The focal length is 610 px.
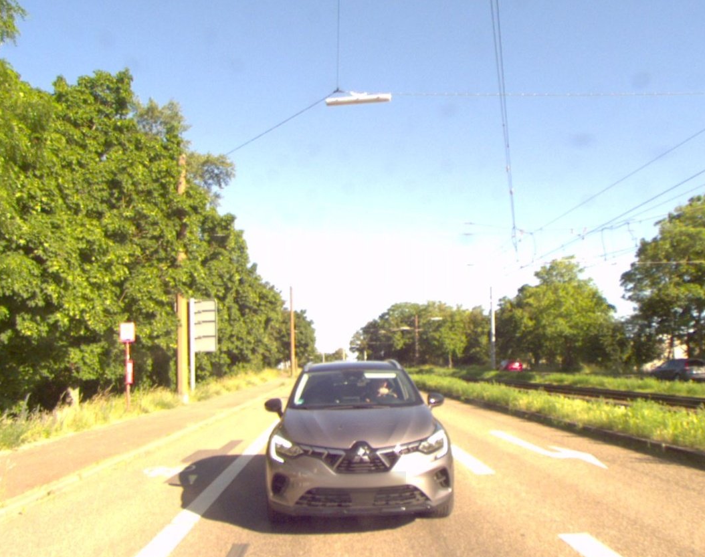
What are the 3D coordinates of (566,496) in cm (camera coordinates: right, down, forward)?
(254, 261, 704)

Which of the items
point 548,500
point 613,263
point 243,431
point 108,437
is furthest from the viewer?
point 613,263

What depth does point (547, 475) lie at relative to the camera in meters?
8.38

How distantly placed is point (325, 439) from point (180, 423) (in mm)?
12947

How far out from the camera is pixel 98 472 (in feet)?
30.3

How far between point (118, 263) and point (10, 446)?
4528mm

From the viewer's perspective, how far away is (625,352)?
62475 mm

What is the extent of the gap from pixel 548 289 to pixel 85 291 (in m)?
66.1

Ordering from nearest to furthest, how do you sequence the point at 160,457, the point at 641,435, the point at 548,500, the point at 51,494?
the point at 548,500 < the point at 51,494 < the point at 641,435 < the point at 160,457

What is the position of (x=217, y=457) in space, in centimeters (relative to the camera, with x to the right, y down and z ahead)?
(-256, 336, 1092)

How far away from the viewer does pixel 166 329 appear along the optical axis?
2307cm

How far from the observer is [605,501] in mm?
6856

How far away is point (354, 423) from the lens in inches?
235

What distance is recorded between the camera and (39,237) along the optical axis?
11.6 meters

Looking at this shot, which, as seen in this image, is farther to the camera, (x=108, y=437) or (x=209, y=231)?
(x=209, y=231)

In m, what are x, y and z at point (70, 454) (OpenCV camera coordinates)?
(-5.55, 3.44, 11.37)

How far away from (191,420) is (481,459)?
1081 centimetres

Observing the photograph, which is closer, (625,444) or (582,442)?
(625,444)

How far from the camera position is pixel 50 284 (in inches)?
457

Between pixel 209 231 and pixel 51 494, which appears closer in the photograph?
pixel 51 494

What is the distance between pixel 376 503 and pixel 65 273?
923 centimetres

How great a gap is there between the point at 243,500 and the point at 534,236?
2129 cm

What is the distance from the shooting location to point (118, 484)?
8.65m
